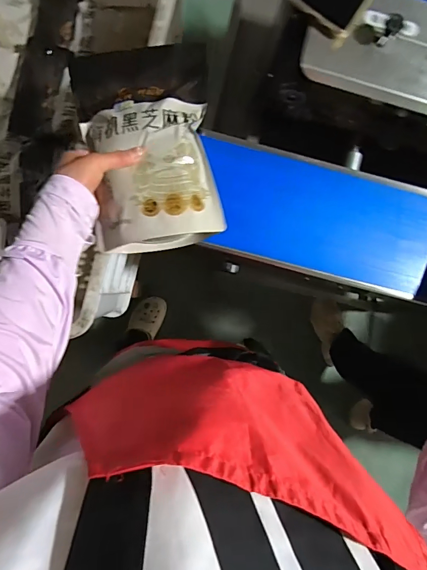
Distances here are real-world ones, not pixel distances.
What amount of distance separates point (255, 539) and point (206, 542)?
29 millimetres

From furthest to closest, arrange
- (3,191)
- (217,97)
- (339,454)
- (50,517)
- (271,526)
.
(3,191)
(217,97)
(339,454)
(271,526)
(50,517)

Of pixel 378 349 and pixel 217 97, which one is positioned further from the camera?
pixel 378 349

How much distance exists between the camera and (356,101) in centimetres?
50.5

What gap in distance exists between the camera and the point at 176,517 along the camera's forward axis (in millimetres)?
182

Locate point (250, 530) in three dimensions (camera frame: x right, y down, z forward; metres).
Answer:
(0.018, 0.121, 0.196)

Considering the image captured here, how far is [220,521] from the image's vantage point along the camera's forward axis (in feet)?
0.623

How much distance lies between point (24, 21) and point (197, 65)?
47.2 centimetres

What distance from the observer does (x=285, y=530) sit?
7.94 inches

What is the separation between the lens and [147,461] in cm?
20.0

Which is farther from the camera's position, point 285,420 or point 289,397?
point 289,397

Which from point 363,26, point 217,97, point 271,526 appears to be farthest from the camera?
point 217,97

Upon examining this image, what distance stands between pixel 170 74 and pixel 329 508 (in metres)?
0.485

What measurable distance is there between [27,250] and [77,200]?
0.081 metres

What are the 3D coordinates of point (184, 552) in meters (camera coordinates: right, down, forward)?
(-0.012, 0.114, 0.169)

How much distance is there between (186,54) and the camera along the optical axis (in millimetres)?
477

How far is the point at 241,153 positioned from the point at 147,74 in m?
0.200

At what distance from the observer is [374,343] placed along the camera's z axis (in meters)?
1.420

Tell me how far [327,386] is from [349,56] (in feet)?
3.971

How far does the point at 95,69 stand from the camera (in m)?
0.503

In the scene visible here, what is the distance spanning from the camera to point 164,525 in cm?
17.8

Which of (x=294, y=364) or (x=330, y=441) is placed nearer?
(x=330, y=441)

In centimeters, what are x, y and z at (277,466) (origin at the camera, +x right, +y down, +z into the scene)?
(3.6, 10.2, 22.3)
